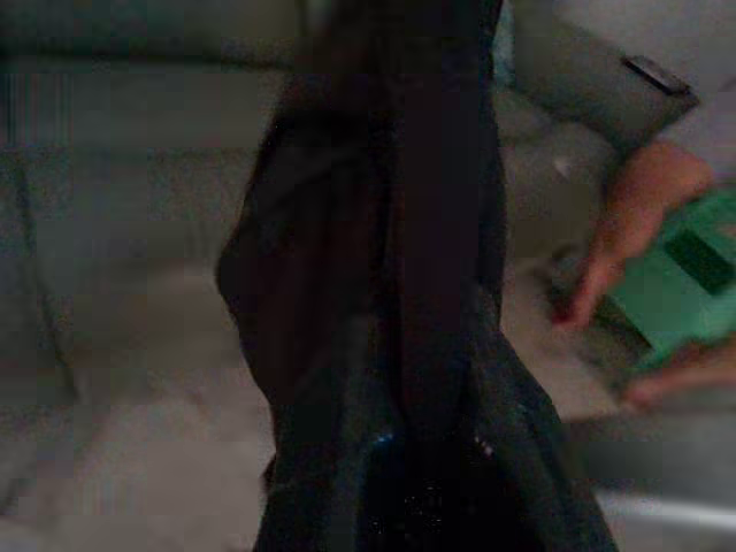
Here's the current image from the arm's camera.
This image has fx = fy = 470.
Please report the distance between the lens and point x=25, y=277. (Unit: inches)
About 18.0 inches from the camera.
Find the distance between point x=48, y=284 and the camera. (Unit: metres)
Around 0.467 metres.
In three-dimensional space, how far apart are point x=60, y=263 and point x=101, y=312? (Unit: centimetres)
Just about 6.5 centimetres.
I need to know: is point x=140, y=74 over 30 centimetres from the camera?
yes
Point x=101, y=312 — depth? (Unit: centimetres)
Around 50.3 centimetres.
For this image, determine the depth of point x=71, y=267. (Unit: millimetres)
Its depth is about 478 millimetres.
